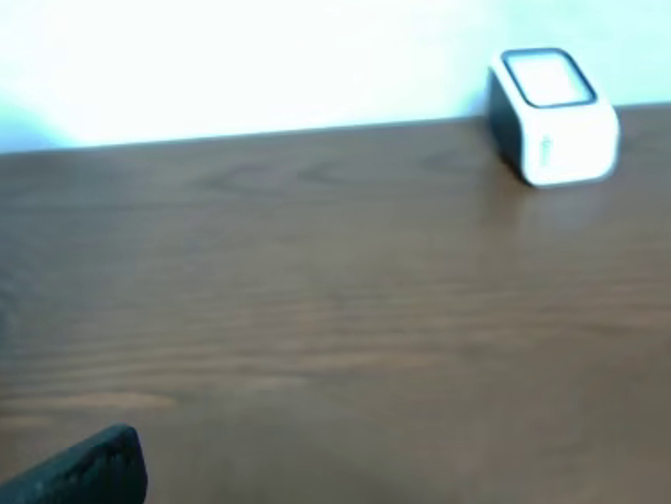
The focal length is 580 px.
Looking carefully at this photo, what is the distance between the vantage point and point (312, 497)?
270mm

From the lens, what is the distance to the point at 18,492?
78 mm

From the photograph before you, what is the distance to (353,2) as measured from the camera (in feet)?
1.840

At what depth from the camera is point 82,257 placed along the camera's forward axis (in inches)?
17.77

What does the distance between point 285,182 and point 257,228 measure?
0.077 metres

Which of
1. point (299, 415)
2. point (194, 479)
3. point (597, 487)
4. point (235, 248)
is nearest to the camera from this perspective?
point (597, 487)

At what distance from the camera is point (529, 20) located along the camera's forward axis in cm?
58.8

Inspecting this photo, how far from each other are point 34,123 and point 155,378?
0.362m

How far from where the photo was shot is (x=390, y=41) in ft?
1.919

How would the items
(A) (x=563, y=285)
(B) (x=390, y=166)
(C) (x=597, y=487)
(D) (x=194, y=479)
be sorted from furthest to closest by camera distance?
(B) (x=390, y=166), (A) (x=563, y=285), (D) (x=194, y=479), (C) (x=597, y=487)

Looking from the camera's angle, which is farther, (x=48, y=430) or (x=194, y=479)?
(x=48, y=430)

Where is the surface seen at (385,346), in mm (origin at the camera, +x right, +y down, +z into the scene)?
(31, 57, 349)

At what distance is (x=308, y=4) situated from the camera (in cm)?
55.7

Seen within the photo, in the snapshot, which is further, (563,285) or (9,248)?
(9,248)

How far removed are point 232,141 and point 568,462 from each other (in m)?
0.457

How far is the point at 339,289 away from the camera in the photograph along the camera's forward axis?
15.72 inches

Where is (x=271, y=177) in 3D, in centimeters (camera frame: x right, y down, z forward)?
(-5.6, -6.8, 54.2)

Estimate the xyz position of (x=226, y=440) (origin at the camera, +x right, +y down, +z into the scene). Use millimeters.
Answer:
(-54, 96, 302)

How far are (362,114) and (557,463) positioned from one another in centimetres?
44.1

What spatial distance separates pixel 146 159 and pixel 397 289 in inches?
12.42

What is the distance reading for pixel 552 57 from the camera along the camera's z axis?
0.501 m

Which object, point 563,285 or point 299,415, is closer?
point 299,415
